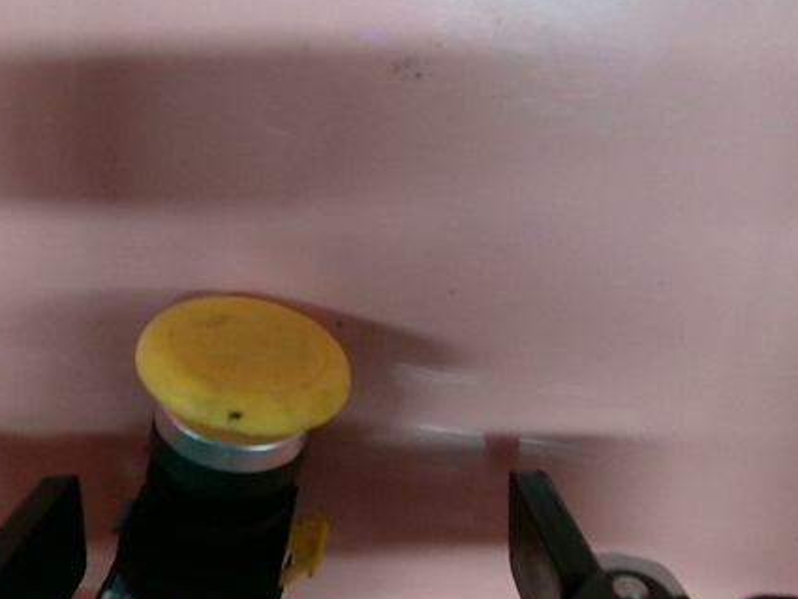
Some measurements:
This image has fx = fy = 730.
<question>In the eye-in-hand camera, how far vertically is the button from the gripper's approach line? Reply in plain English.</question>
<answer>It's 3.8cm up.</answer>
